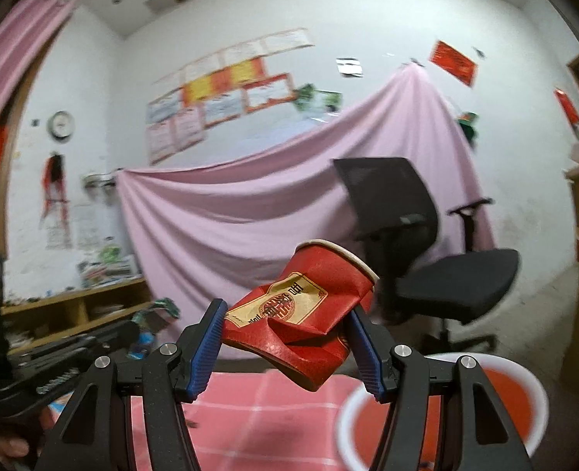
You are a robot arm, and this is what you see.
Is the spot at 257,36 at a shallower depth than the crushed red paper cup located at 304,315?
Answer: No.
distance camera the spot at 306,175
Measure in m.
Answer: ~1.045 m.
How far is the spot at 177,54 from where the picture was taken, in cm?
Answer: ~122.9 cm.
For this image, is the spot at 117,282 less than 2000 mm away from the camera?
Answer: Yes.
